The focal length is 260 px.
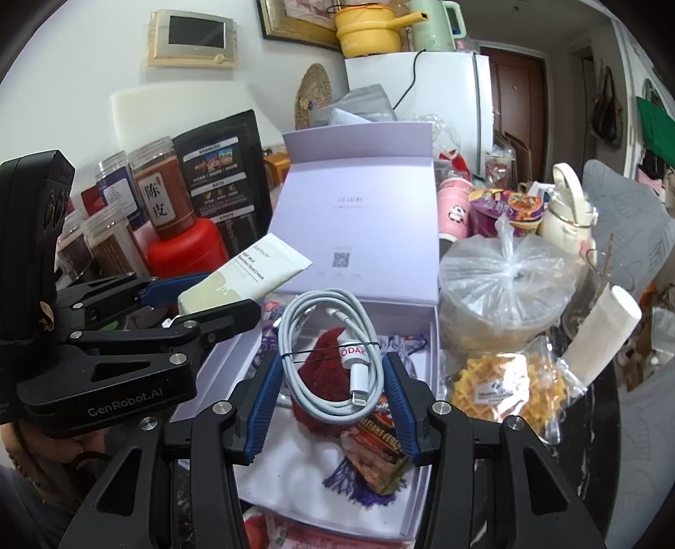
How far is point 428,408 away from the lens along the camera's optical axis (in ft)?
0.25

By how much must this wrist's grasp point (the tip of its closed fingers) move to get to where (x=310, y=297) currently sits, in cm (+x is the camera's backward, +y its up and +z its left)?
(-1.7, 3.1, 1.3)

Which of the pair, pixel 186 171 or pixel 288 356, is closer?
pixel 288 356

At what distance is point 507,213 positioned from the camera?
302 millimetres

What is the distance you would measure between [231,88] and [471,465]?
0.70 m

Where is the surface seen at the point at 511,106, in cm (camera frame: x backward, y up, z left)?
(-211.7, 233.5, -231.0)

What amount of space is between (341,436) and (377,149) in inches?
14.14

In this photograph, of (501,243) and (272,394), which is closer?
(272,394)

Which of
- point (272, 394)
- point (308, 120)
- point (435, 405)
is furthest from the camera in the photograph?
point (308, 120)

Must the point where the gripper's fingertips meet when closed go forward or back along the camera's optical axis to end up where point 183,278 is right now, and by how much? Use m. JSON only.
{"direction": "forward", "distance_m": 0.031}

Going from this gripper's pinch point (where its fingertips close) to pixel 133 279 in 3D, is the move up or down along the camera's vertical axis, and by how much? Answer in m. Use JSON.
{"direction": "up", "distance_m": 0.043}

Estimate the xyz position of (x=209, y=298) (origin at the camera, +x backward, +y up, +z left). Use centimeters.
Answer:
(-15.3, -0.7, 7.8)

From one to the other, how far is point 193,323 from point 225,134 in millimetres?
304

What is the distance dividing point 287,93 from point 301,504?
88.2 cm

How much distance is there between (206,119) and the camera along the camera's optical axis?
410 millimetres

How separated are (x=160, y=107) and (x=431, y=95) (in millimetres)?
779

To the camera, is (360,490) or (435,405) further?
(360,490)

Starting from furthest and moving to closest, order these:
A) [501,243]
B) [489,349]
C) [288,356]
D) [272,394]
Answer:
[501,243]
[489,349]
[288,356]
[272,394]

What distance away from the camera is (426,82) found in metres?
0.61

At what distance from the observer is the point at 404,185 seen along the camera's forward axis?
314mm

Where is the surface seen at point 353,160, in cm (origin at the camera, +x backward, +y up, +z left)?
(-35.5, 19.0, -3.3)

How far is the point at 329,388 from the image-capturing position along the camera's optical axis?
0.20m

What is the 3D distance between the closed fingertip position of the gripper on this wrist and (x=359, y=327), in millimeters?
22

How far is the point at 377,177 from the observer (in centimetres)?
33.0

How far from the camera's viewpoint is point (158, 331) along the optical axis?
0.318 ft

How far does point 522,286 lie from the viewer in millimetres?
197

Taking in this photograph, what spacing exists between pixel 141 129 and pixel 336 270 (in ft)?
1.43
